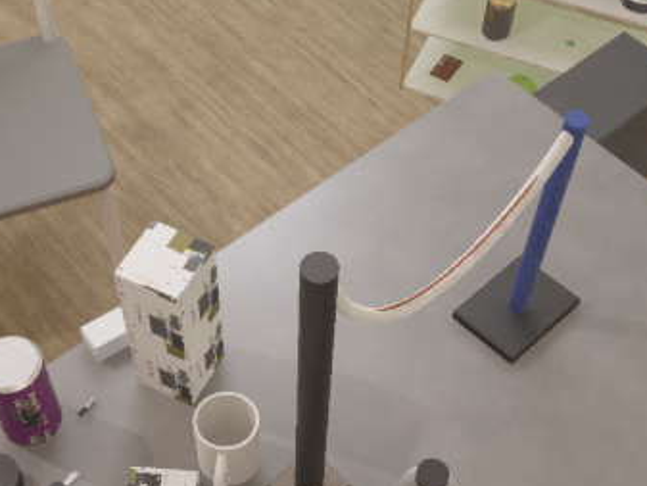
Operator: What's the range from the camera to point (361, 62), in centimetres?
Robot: 280.3 centimetres
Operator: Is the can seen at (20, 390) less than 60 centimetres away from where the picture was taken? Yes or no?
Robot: no
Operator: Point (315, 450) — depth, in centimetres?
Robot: 99.5 centimetres
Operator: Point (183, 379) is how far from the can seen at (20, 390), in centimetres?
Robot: 17.2 centimetres
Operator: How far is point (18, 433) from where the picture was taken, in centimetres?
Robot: 108.9 centimetres
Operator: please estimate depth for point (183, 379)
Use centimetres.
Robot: 111.3 centimetres
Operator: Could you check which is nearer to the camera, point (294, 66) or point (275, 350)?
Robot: point (275, 350)
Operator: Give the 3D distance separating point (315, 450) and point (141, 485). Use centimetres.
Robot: 19.6 centimetres
